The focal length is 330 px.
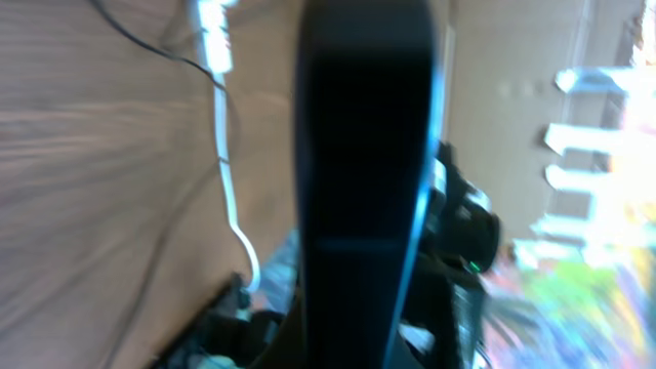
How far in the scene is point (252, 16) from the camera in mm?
732

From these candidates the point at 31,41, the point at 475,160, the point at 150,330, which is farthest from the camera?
the point at 475,160

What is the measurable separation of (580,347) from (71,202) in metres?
1.367

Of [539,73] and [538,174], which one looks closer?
[539,73]

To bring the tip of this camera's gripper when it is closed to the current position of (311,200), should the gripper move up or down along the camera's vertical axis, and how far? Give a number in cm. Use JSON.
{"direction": "up", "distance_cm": 3.2}

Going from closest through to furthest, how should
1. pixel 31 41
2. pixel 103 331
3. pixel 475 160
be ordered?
pixel 31 41 → pixel 103 331 → pixel 475 160

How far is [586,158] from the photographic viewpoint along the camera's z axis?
875 mm

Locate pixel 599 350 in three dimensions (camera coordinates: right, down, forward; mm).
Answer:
(846, 516, 1031)

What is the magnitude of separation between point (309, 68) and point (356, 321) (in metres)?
0.045

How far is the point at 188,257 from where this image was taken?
556 millimetres

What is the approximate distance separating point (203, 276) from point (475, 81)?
0.805 meters

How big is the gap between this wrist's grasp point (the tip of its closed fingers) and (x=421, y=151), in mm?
65

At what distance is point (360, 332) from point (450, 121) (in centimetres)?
93.5

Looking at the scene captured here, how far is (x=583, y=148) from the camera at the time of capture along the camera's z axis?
0.869 m

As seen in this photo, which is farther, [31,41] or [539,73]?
[539,73]

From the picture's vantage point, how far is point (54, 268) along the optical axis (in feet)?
1.119

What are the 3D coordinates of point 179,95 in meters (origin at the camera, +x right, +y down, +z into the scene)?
(-0.231, -0.139, 0.516)

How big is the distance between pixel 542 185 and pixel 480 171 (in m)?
0.171

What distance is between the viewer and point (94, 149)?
0.378 m

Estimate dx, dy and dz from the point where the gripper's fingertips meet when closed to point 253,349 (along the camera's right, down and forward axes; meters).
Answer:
(-0.115, 0.220, 0.417)

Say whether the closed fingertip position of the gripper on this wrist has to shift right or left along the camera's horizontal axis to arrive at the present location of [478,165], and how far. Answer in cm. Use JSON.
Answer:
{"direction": "right", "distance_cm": 42.0}

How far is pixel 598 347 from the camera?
40.54 inches

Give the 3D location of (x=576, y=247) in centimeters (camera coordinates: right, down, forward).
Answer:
(71.5, 18.0, 95.1)

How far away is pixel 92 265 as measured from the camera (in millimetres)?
383

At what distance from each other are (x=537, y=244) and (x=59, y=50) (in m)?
1.131

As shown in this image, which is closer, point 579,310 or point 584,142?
point 584,142

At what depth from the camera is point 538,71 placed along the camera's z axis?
840 millimetres
